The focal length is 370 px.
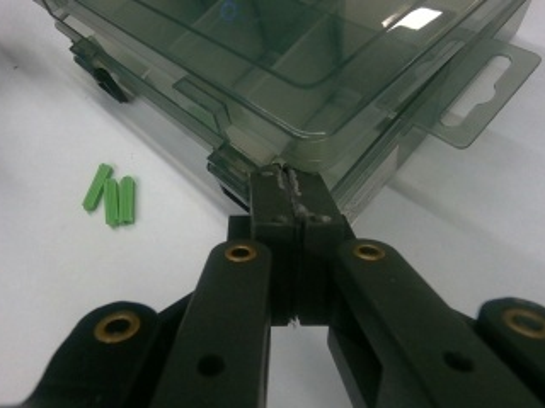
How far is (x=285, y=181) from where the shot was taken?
0.098 meters

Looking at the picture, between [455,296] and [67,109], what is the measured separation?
0.747 ft

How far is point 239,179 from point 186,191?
6.1cm

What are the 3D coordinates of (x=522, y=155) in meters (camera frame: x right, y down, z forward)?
(0.096, -0.019, 0.146)

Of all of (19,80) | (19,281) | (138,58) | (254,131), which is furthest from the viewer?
(19,80)

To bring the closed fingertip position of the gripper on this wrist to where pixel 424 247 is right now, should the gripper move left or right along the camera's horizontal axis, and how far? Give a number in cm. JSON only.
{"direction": "right", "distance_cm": 5.3}

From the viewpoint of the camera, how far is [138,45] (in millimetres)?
150

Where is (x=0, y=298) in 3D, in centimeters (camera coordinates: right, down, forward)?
(-13.2, 4.6, 17.2)

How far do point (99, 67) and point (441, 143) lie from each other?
166mm

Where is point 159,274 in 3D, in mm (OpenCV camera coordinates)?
(-49, 30, 157)

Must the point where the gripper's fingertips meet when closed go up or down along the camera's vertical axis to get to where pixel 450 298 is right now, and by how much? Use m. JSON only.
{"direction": "down", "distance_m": 0.026}

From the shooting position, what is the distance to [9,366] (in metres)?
0.155

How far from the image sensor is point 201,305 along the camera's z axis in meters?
0.060

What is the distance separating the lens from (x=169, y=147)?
0.609 feet

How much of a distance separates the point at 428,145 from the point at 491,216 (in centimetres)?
3.7

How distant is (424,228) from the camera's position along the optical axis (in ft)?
0.467

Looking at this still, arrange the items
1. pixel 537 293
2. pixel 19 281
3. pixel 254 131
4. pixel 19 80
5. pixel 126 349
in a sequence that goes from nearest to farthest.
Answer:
pixel 126 349 → pixel 254 131 → pixel 537 293 → pixel 19 281 → pixel 19 80

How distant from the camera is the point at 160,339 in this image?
0.059 m

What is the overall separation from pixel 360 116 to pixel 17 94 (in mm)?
244

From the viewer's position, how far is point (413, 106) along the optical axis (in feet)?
0.389

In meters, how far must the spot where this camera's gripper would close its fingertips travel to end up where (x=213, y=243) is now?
0.053

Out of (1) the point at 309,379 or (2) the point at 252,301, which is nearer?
(2) the point at 252,301

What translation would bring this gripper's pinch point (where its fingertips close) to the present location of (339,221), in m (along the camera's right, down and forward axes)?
(0.011, -0.003, -0.033)

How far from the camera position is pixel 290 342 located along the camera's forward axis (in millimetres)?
133

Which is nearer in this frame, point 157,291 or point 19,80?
point 157,291

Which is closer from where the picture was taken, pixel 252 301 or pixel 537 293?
pixel 252 301

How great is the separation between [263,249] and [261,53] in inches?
5.54
